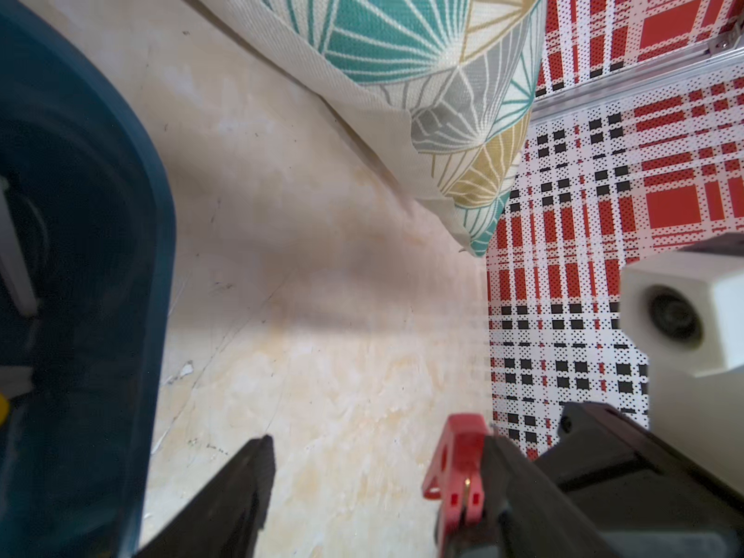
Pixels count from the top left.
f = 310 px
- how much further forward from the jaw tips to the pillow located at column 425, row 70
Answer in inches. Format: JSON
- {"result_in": 5.1}
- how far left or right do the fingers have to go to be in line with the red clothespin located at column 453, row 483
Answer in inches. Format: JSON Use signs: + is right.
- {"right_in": 1.0}
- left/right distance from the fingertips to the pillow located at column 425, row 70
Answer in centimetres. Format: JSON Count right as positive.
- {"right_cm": 2.6}
